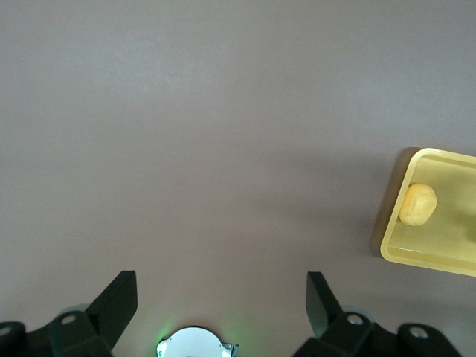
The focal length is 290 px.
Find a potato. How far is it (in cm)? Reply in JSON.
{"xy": [420, 200], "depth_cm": 60.1}
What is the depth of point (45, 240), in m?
0.667
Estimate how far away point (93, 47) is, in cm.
56.5
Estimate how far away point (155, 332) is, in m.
0.727
